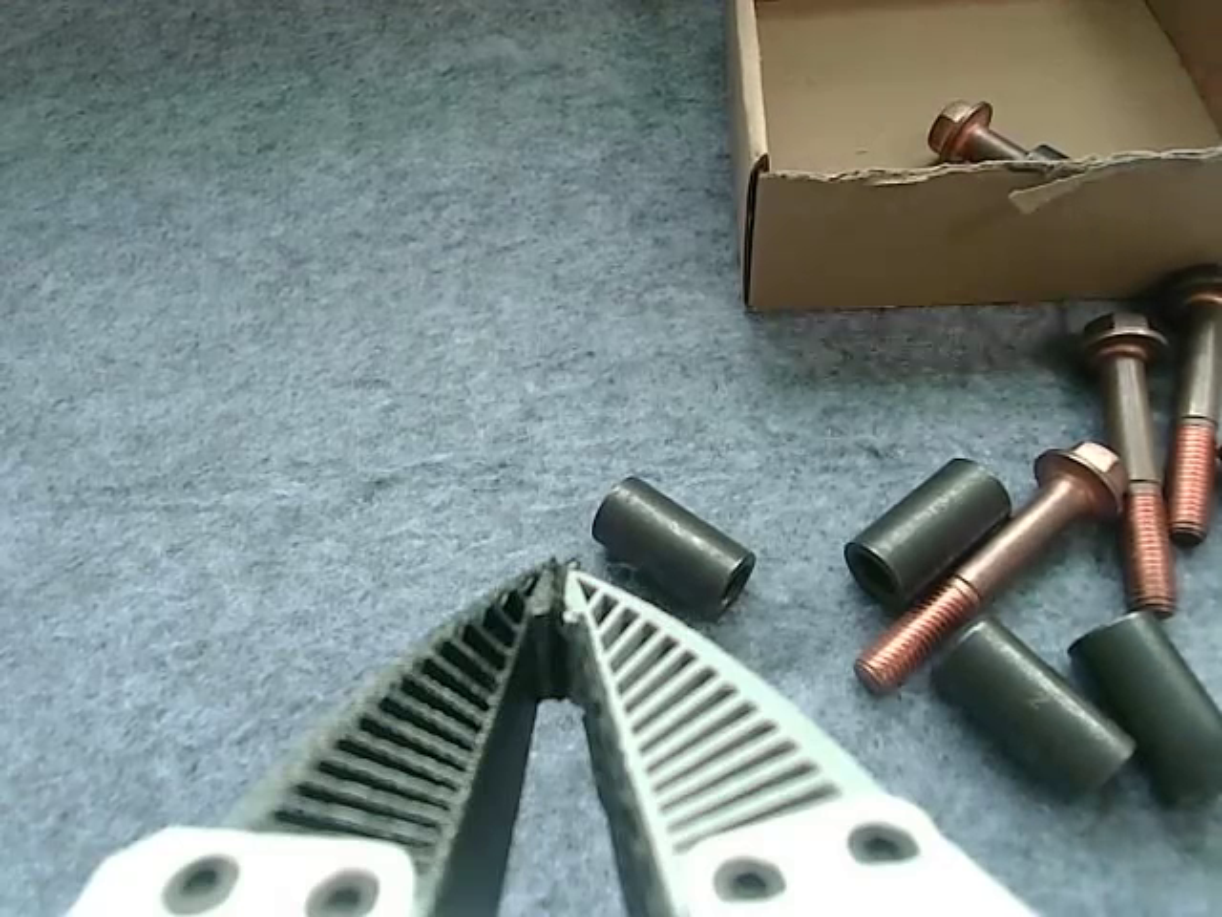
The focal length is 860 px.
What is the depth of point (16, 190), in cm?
30.6
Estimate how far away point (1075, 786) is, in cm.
15.9
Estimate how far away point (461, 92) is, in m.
0.311
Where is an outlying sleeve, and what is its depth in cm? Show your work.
Position in the image: (673, 545)
Endpoints: (648, 582), (693, 514)
Size in pixels = sqrt((693 - 648)^2 + (582 - 514)^2) = 82 px
Physical size: about 1.9 cm
Distance = focal length * physical size / size in pixels = 860 * 1.9 / 82 = 19.9 cm
